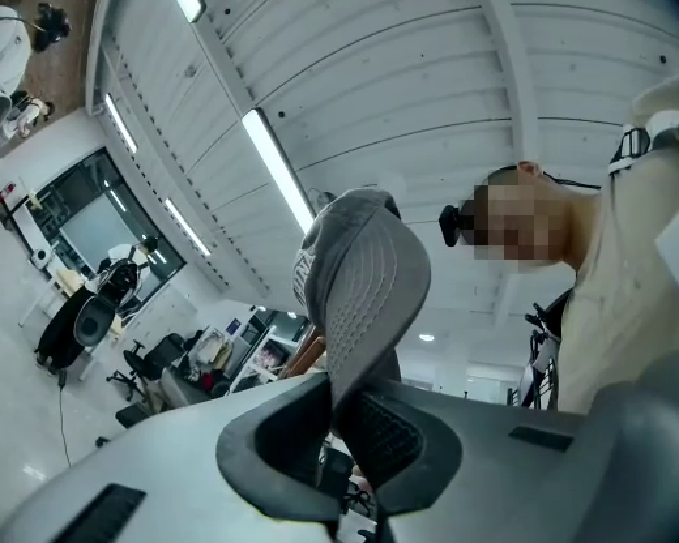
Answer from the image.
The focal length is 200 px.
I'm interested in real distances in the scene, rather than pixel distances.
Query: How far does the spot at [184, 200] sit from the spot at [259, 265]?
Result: 1.84 m
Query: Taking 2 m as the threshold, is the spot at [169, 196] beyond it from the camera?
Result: yep
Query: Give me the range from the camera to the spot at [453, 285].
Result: 1.98 m
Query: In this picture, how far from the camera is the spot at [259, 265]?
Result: 3.34 m
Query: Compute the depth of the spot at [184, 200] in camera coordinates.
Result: 2.86 m
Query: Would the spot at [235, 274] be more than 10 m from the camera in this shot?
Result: nope
